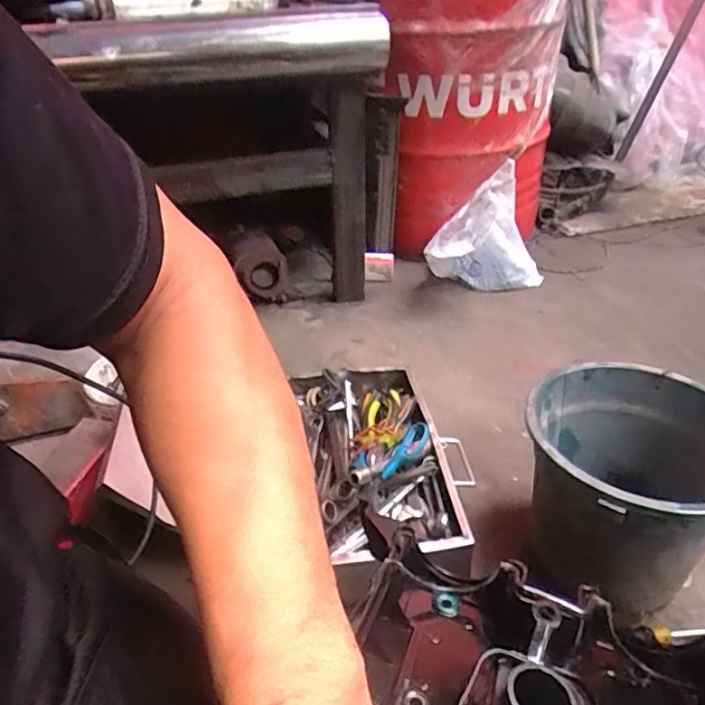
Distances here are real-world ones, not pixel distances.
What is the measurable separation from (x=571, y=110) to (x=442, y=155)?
0.80m

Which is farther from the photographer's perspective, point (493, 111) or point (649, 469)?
point (493, 111)

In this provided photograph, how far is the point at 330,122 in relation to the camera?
52.90 inches

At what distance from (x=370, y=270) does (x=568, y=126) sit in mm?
1020

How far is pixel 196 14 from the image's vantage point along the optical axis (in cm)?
104.5

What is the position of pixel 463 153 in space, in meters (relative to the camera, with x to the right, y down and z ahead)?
(0.273, -0.491, 1.417)

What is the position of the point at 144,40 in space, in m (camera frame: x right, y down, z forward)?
(-0.357, -0.535, 0.985)

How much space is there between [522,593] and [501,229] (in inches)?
46.22

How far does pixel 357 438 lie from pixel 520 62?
3.593ft

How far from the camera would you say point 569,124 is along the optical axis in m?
1.98

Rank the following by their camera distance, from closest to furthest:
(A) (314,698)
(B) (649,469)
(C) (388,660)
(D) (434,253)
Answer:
(A) (314,698), (C) (388,660), (B) (649,469), (D) (434,253)

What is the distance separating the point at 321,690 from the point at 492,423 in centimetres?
86.6

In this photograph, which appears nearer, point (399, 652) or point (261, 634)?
point (261, 634)

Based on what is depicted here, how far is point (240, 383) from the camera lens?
281mm

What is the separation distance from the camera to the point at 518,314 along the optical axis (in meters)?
1.42

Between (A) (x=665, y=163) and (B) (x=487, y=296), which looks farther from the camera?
(A) (x=665, y=163)

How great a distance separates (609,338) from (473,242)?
0.37 meters

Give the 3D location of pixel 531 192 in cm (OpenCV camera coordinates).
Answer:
(51.9, -46.1, 166.2)

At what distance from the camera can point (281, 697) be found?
0.22 meters

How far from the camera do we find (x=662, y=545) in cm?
65.0

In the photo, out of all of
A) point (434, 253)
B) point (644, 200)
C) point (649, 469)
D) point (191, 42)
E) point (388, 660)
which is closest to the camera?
point (388, 660)

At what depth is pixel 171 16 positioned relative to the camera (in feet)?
3.40

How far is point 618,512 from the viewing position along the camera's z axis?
0.61m
